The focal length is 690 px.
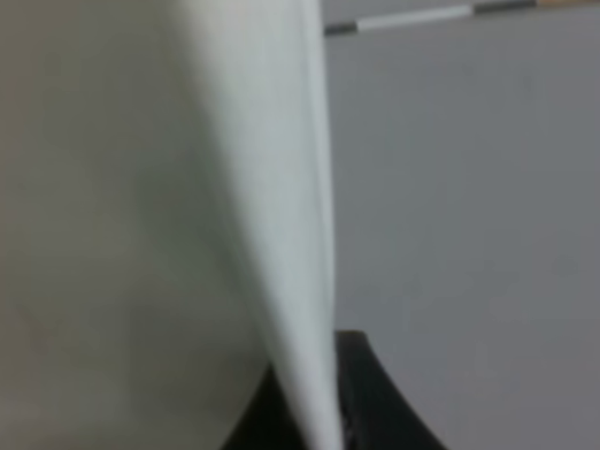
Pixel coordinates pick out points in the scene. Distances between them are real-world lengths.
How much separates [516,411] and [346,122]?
0.24 meters

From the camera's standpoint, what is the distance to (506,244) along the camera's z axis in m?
0.50

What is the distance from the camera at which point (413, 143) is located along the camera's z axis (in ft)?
1.71

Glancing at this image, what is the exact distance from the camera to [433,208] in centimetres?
51.8

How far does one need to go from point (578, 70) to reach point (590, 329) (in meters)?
0.18

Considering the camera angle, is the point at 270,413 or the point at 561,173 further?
the point at 561,173

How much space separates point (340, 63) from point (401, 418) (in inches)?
18.30

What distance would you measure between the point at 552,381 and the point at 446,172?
0.17m

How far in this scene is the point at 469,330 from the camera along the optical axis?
507mm

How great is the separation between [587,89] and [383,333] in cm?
22.9

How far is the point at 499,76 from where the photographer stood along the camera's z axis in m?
0.50

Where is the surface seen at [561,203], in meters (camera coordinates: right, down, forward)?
(0.185, -0.016, 0.494)

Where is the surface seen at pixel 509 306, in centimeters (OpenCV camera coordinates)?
(15.0, 5.8, 50.0)

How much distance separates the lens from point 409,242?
521 mm

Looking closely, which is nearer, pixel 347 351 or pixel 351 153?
pixel 347 351

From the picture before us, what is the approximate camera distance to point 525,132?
0.50 meters

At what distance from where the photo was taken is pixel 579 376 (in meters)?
0.49

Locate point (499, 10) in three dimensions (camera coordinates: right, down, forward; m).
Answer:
(0.144, -0.154, 0.501)

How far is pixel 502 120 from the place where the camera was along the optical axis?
50.4 centimetres

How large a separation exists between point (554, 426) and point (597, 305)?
89 millimetres
